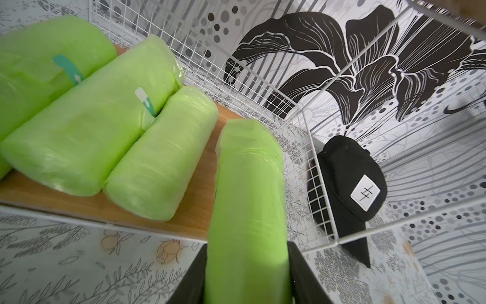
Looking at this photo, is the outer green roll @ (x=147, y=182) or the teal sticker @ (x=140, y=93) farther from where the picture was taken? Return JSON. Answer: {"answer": "teal sticker"}
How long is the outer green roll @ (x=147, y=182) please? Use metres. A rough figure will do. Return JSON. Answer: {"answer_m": 0.13}
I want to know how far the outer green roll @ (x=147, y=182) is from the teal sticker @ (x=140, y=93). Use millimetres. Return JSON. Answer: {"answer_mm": 73}
